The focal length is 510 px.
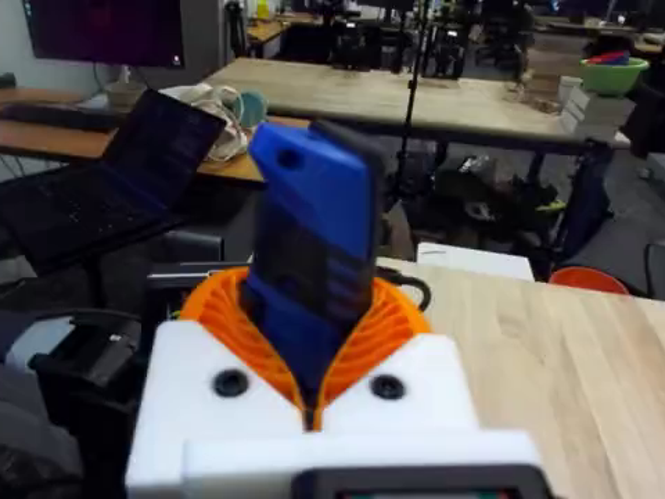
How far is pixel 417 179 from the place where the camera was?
2.978 m

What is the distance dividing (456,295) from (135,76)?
5.425ft

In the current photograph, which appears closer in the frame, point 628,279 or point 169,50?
point 628,279

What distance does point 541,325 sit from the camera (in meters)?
0.787

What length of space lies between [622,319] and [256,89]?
1728 mm

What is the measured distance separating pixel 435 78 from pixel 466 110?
576 millimetres

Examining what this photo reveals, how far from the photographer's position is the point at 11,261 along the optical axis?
1.973m

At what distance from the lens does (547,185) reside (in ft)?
8.963

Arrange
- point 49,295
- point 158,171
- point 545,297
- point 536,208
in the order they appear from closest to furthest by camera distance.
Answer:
point 545,297 → point 158,171 → point 49,295 → point 536,208

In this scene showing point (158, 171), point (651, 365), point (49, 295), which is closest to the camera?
point (651, 365)

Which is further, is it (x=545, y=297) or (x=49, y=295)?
(x=49, y=295)

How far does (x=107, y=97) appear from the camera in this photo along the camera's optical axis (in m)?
1.763

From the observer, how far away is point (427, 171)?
3.059 meters

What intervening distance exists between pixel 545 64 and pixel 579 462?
7.253ft

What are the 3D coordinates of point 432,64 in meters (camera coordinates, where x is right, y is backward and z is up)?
(0.533, -2.738, 0.991)

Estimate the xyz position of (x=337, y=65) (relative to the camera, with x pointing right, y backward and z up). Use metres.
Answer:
(0.023, -2.675, 0.973)

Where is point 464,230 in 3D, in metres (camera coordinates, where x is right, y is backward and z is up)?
(0.685, -2.694, 0.098)

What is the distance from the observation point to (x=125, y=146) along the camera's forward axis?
40.44 inches

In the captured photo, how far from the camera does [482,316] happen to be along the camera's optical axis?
78.6 cm

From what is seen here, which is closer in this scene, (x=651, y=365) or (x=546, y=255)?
(x=651, y=365)

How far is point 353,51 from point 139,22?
1.278 metres

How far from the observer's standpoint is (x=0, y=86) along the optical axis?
1.781 metres

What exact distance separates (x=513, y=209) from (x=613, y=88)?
84.5cm
